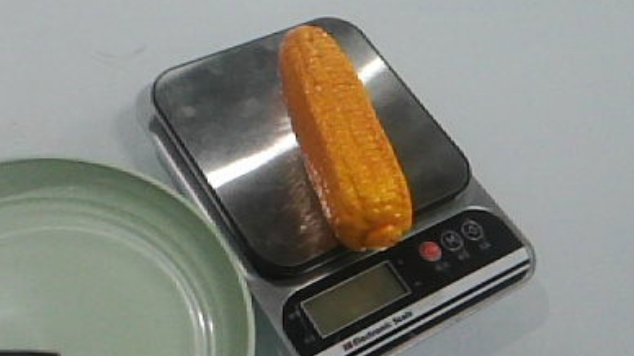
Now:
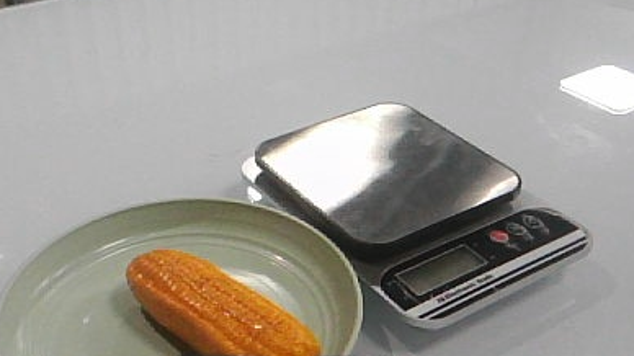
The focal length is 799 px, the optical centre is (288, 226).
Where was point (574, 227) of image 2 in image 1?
[518, 244]
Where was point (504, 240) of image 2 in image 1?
[435, 258]
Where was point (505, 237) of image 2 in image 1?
[437, 253]
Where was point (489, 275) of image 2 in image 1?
[409, 312]
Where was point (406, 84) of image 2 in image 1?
out of view
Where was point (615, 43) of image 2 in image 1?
out of view
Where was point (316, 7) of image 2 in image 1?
out of view
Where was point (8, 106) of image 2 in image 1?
out of view
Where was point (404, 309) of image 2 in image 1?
out of view
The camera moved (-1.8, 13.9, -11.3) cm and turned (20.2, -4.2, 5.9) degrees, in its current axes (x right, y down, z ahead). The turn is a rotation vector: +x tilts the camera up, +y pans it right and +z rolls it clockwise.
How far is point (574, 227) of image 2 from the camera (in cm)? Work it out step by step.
Same point in image 1: (518, 244)
Lens distortion: small
With the camera's turn undone = (518, 244) rotated by (-20.2, 4.2, -5.9) degrees = (618, 514)
Parallax in y = 514 − 227 = 287 px
Pixels from centre = 514 − 226 = 288 px
Depth = (focal length × move down − pixels from centre × move ahead) ÷ parallax = (799 × 13.9 − 288 × (-11.3)) ÷ 287 = (11106.1 − (-3254.4)) ÷ 287 = 14360.5 ÷ 287 = 50.0 cm
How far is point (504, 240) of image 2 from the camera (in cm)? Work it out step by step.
Same point in image 1: (435, 258)
Lens distortion: small
With the camera's turn undone = (435, 258) rotated by (-20.2, 4.2, -5.9) degrees = (529, 539)
Parallax in y = 539 − 240 = 299 px
Pixels from centre = 539 − 226 = 313 px
Depth = (focal length × move down − pixels from centre × move ahead) ÷ parallax = (799 × 13.9 − 313 × (-11.3)) ÷ 299 = (11106.1 − (-3536.9)) ÷ 299 = 14643 ÷ 299 = 49.0 cm
